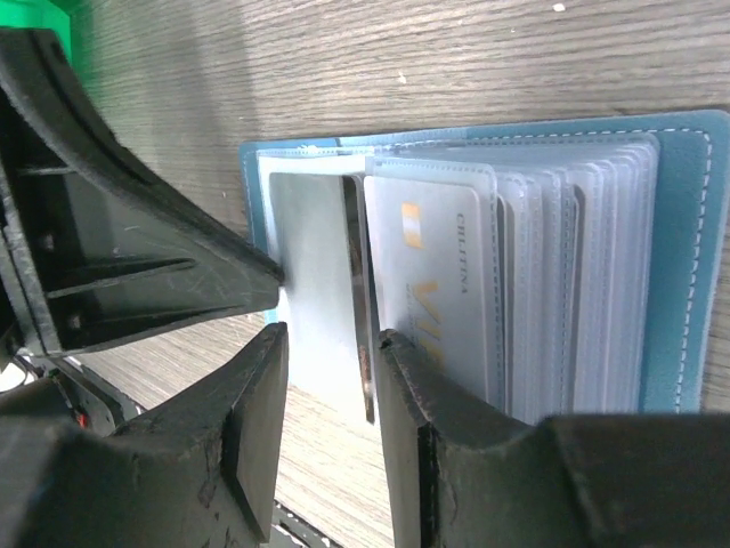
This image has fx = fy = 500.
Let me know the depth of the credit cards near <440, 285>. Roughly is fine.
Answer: Approx. 12 centimetres
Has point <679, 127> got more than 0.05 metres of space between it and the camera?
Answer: Yes
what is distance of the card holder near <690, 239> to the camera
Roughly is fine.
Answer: Approx. 11 centimetres
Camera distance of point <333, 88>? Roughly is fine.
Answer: Approx. 16 centimetres
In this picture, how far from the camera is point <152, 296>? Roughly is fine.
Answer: Approx. 17 centimetres
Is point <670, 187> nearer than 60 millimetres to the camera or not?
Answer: No
